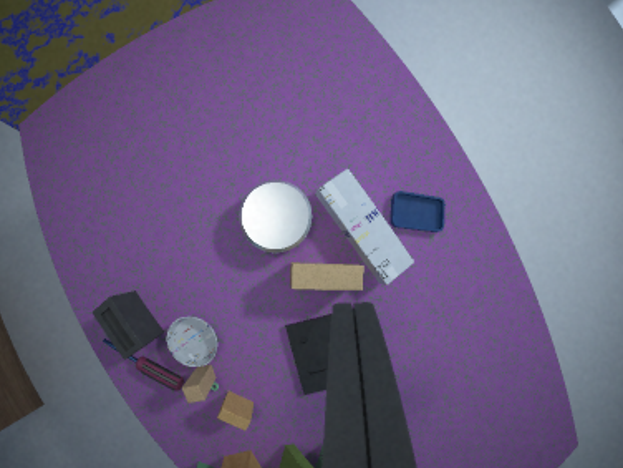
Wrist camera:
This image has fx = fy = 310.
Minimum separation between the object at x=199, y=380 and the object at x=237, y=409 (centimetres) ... 2 centimetres
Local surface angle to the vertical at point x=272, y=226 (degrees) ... 90 deg
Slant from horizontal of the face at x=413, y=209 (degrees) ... 0 deg
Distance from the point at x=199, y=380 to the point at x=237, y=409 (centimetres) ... 6 centimetres
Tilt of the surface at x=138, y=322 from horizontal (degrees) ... 89 deg
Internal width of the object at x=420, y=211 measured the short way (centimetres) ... 4 centimetres
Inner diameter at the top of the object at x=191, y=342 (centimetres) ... 6 centimetres
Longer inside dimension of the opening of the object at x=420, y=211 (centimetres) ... 7 centimetres
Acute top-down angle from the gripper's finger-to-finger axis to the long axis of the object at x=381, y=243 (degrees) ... 55 deg
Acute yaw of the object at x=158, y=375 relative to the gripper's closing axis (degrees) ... 25 deg
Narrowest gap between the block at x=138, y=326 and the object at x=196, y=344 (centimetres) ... 1 centimetre
